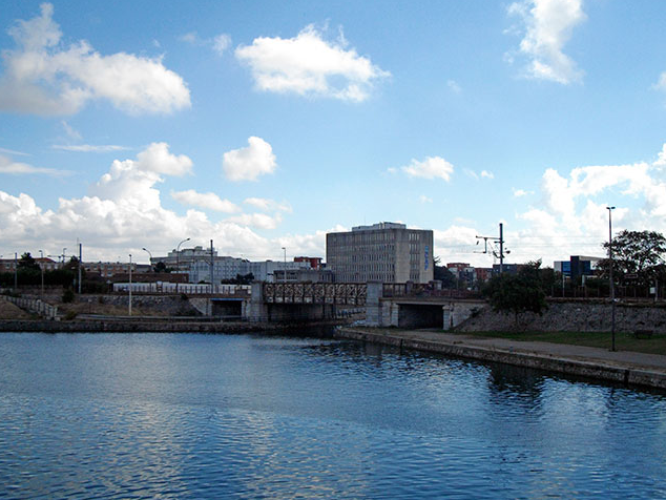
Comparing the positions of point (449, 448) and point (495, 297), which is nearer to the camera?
point (449, 448)

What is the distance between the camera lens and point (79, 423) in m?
33.7

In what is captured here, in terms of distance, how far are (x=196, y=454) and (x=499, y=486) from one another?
12561 millimetres

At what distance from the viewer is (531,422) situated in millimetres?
33473

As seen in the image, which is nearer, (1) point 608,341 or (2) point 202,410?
(2) point 202,410

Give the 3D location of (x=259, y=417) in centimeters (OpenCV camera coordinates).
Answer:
(-394, 909, 3532)

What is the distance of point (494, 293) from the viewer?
242 feet

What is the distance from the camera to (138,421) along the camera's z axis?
34352 mm

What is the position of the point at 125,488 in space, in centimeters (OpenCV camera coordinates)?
(-724, 837, 2294)

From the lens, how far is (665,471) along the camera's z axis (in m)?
24.3

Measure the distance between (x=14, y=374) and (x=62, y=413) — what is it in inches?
716

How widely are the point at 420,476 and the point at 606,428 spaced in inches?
502

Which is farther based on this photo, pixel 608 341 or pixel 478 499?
pixel 608 341

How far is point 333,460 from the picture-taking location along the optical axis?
26480 mm

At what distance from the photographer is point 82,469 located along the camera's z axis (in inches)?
1002

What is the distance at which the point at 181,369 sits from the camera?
56679 mm

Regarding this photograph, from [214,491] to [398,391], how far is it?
23357 millimetres

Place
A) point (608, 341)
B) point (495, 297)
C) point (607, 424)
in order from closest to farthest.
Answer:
point (607, 424) → point (608, 341) → point (495, 297)

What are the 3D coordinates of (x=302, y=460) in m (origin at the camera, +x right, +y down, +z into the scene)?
(-1.26, 8.61, 26.47)

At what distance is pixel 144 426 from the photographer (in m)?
33.0

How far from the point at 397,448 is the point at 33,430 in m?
17.8

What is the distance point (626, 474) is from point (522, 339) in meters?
45.0

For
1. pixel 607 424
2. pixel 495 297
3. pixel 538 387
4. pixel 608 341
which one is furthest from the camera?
pixel 495 297
